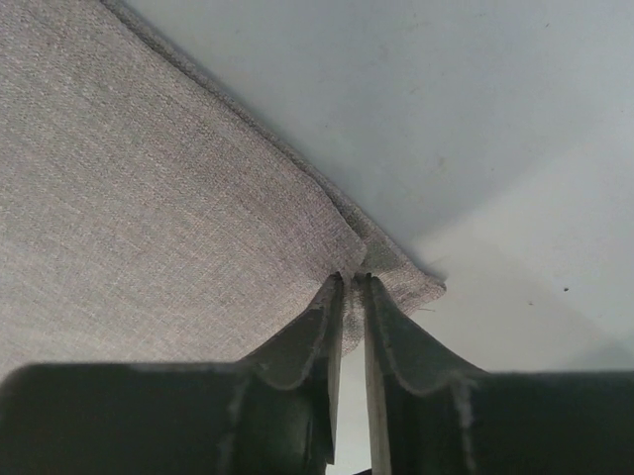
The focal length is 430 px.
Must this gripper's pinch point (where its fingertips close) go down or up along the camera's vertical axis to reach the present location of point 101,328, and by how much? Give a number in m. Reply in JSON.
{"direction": "down", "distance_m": 0.028}

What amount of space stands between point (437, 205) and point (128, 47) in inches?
4.01

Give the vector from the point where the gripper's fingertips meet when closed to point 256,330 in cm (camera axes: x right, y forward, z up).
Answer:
(-3.9, 4.3, -2.4)

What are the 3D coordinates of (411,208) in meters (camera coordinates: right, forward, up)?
(0.031, 0.135, 0.009)

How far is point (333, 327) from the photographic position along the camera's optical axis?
10.9 cm

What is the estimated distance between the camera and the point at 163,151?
0.480 ft

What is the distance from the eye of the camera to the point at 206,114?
0.131 meters

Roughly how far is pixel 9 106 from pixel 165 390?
0.521 ft

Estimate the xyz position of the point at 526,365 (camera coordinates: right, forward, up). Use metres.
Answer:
(0.086, 0.167, -0.053)

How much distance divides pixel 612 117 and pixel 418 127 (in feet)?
0.165

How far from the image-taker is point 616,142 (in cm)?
10.6

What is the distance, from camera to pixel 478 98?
0.359ft

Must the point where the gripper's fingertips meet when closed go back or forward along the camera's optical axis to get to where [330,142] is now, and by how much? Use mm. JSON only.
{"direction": "back", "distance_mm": 20}

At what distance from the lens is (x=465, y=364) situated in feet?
0.259

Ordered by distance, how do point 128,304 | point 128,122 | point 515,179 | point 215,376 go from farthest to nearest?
1. point 128,304
2. point 128,122
3. point 515,179
4. point 215,376

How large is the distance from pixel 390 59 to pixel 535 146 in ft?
0.153

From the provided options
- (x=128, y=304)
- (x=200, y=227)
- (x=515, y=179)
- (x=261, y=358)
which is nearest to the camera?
(x=261, y=358)

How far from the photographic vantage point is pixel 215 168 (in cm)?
14.5

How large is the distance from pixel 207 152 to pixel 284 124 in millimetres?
29

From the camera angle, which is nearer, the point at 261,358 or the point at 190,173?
the point at 261,358

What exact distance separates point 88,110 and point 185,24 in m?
0.048

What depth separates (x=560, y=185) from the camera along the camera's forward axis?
0.118 m

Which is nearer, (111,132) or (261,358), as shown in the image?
(261,358)

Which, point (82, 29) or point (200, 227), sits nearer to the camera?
point (82, 29)

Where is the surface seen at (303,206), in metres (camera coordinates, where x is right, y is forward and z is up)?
(-0.004, 0.144, 0.010)

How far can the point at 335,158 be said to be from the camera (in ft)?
0.432

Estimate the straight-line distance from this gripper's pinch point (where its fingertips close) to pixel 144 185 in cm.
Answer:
8.2
